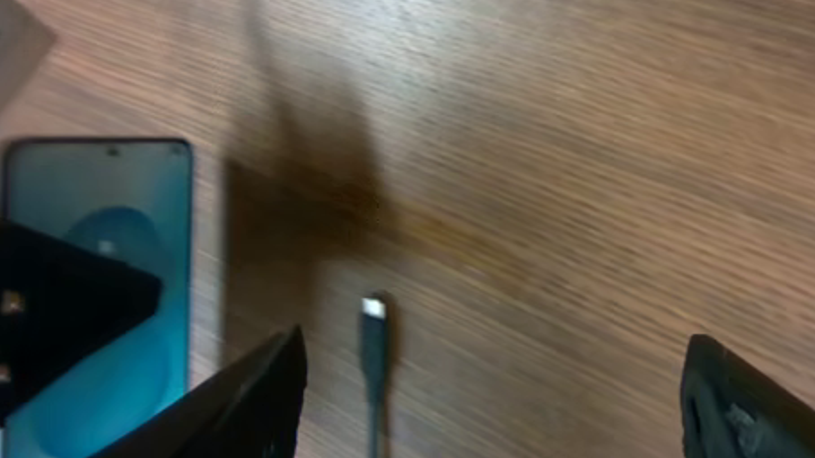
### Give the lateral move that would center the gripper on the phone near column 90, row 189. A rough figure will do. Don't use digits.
left one hundred forty-four millimetres

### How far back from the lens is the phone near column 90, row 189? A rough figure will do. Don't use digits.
two hundred five millimetres

